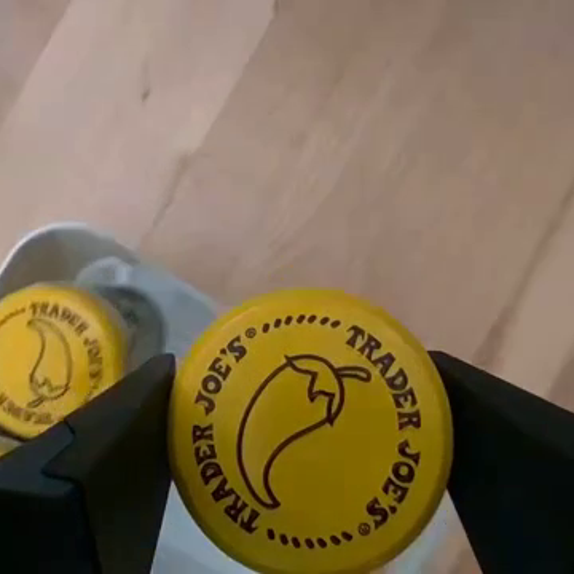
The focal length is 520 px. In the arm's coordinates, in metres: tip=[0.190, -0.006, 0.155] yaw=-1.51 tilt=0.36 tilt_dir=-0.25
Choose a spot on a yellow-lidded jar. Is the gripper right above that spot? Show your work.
Yellow-lidded jar: pixel (310, 431)
Going straight down, the gripper lands at: (294, 382)
Error right in the picture: about -0.003 m
Error up in the picture: about -0.002 m
Picture right, in the arm's axes = (cos(yaw), sin(yaw)) = (cos(-1.51), sin(-1.51)) = (0.061, -0.998)
Picture up, in the arm's axes = (-sin(yaw), cos(yaw)) = (0.998, 0.061)
Move = error right * picture right + error up * picture up = -0.003 * (0.061, -0.998) + (-0.002) * (0.998, 0.061) = (-0.002, 0.003) m
Target = tip + move = (0.190, -0.006) + (-0.002, 0.003) = (0.188, -0.003) m
Length of the move = sqrt((-0.002)^2 + 0.003^2) = 0.004 m
Lined up (within 0.02 m)? 0.004 < 0.02, so yes
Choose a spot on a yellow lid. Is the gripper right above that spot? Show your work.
Yellow lid: pixel (209, 477)
Going straight down, the gripper lands at: (294, 382)
Error right in the picture: about -0.019 m
Error up in the picture: about -0.010 m
Picture right, in the arm's axes = (cos(yaw), sin(yaw)) = (cos(-1.51), sin(-1.51)) = (0.061, -0.998)
Picture up, in the arm's axes = (-sin(yaw), cos(yaw)) = (0.998, 0.061)
Move = error right * picture right + error up * picture up = -0.019 * (0.061, -0.998) + (-0.010) * (0.998, 0.061) = (-0.011, 0.018) m
Target = tip + move = (0.190, -0.006) + (-0.011, 0.018) = (0.179, 0.012) m
Length of the move = sqrt((-0.011)^2 + 0.018^2) = 0.021 m
Lined up (within 0.02 m)? 0.021 >= 0.02, so no
